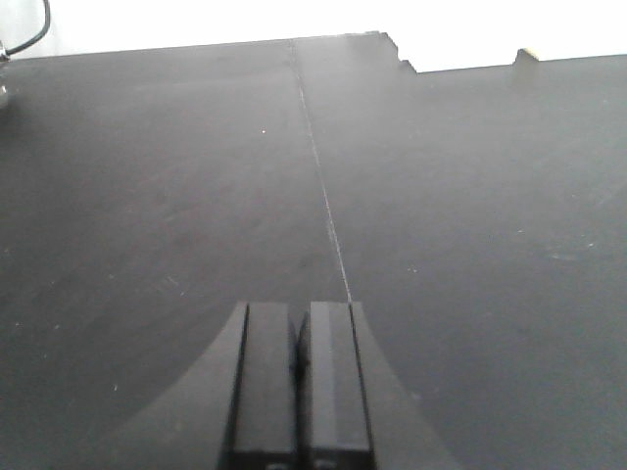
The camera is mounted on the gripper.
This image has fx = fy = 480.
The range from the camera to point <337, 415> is 8cm.
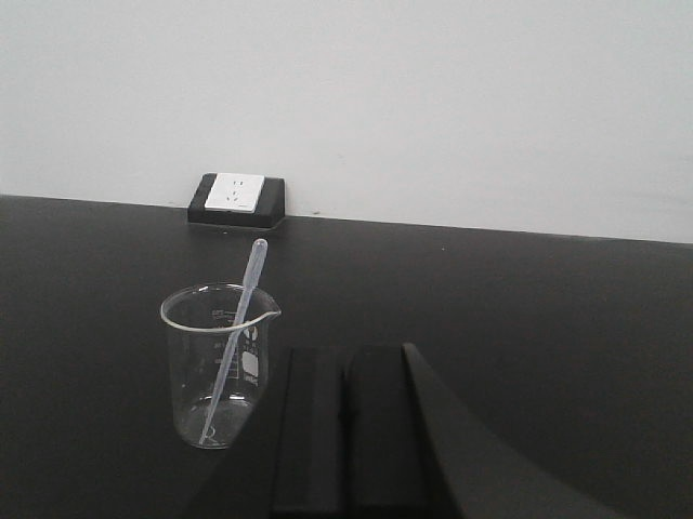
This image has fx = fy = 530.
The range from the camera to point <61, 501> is 31cm.
